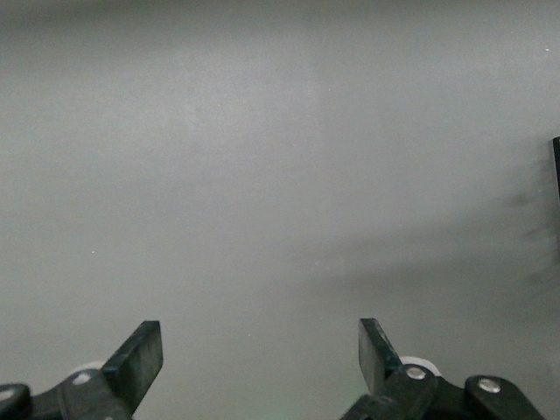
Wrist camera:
[request] What's the camera depth reading for pixel x=481, y=180, in inches? Digits only.
[reply] 22.3
[request] distance from camera to pixel x=187, y=310, in inches? Digits only.
[reply] 24.3
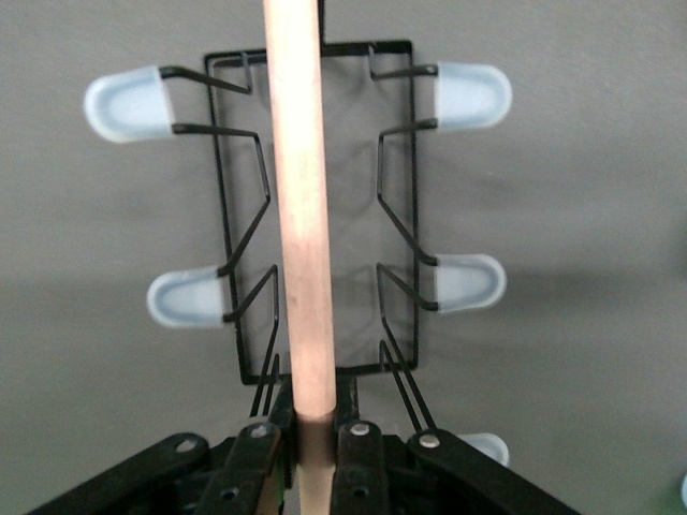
[request] What's the camera depth reading for pixel x=318, y=236, in inches? Digits only.
[reply] 4.7
[request] distance from camera to pixel x=13, y=258, in inches? Digits only.
[reply] 11.6
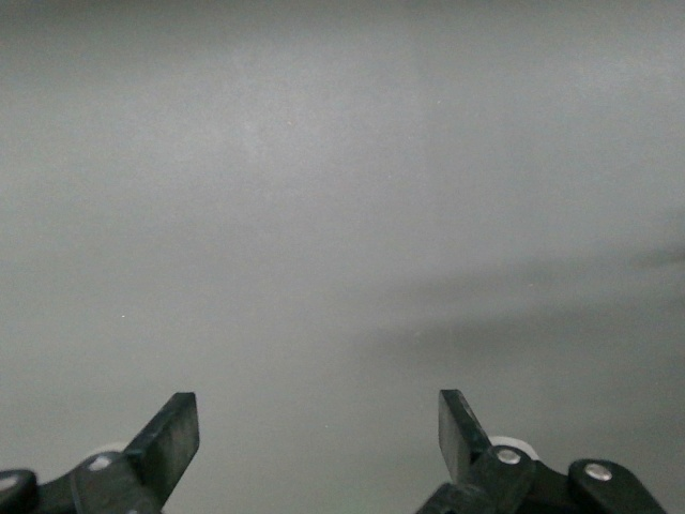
[request] What's the camera depth reading for pixel x=368, y=431, in inches? Digits only.
[reply] 22.7
[request] distance from camera to pixel x=62, y=189, in inches? Digits only.
[reply] 21.2
